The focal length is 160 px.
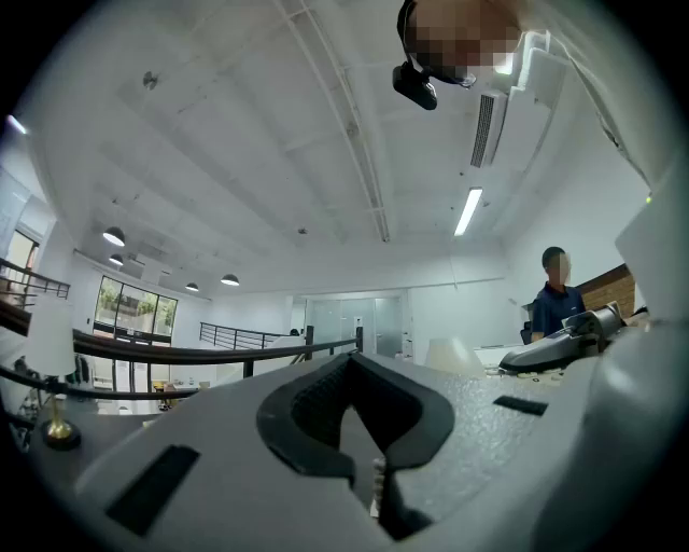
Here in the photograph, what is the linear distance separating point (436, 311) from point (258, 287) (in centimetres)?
538.0

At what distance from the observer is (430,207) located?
3023 millimetres

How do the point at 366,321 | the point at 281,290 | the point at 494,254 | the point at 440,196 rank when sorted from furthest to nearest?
the point at 366,321, the point at 281,290, the point at 494,254, the point at 440,196

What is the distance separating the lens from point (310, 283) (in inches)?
180.31

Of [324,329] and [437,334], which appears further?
[324,329]

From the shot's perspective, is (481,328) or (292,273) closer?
(481,328)

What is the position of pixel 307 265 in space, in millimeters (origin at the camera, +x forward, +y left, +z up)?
(4760, 1113, 263)

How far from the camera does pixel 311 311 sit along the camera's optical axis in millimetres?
6335

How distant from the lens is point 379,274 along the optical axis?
399.7 centimetres

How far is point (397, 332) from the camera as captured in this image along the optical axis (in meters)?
5.31

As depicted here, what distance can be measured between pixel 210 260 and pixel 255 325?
3092 mm

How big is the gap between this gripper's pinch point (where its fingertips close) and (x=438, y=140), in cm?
284.8

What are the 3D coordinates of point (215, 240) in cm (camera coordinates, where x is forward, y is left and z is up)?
(422.1, 399.7, 104.5)

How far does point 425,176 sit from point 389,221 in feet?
3.95

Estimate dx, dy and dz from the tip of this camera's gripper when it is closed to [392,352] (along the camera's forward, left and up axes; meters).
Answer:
(5.052, -1.631, -2.613)

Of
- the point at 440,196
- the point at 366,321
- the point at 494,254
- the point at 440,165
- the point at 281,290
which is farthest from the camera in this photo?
the point at 366,321

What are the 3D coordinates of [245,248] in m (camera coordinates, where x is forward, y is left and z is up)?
(4.726, 3.172, 0.839)

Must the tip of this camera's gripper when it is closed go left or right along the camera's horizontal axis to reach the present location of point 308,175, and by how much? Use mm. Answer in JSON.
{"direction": "left", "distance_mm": 647}

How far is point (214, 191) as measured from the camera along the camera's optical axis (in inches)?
105.99

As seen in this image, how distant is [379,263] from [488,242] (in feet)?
9.58

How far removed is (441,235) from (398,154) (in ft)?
8.22

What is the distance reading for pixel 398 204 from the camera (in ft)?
10.06

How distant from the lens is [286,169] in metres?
2.38

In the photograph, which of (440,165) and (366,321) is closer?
(440,165)

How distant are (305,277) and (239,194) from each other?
2.75 m

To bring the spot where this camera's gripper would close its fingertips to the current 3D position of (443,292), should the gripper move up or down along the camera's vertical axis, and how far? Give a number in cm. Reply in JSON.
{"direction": "down", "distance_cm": 36.6}

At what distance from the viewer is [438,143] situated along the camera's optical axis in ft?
5.80
